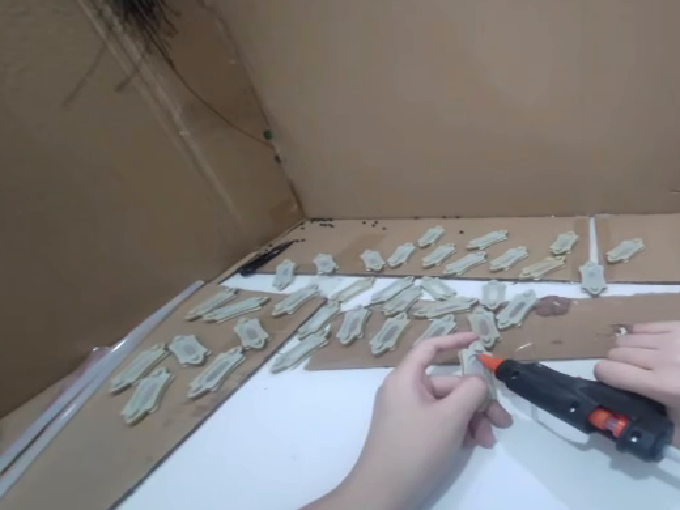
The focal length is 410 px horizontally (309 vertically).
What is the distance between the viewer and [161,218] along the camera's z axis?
524mm

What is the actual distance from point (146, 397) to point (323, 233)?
33.8 cm

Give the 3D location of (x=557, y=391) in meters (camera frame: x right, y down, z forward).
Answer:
(0.118, 0.101, 0.208)

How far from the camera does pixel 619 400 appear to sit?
0.191 m

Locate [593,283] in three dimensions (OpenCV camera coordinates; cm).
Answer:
(23.6, 3.8, 34.6)

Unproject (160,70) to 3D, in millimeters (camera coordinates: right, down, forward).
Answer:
(-175, -252, 485)

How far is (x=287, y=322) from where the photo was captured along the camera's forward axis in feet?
1.457

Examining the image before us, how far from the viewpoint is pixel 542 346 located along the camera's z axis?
30.1 cm

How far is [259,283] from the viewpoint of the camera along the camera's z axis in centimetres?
55.0

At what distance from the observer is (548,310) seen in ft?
1.101

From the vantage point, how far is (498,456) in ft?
0.792

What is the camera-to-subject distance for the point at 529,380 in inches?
8.87

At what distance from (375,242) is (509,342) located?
0.281 metres

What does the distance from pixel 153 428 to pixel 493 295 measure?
30.0 centimetres

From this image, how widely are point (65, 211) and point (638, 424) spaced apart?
19.45 inches

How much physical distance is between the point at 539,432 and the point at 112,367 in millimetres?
376

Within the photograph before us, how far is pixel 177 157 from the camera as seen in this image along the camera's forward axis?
0.523m
